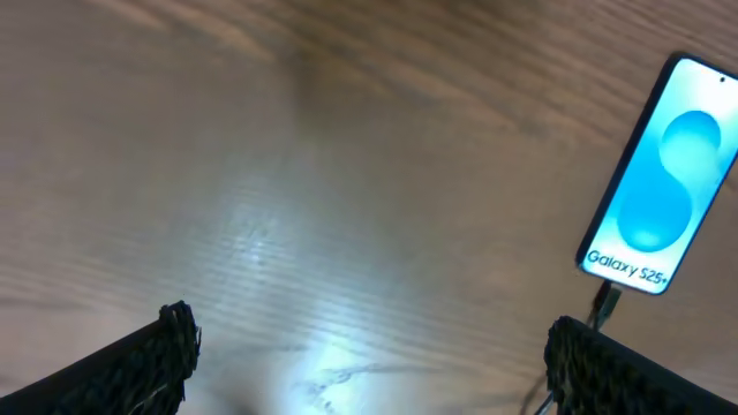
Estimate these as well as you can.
Please say if the phone @ x=677, y=157 is on the left or right of the tool.

Right.

would 3 inches of forward travel leave the gripper short of the phone @ x=677, y=157
Yes or no?

Yes.

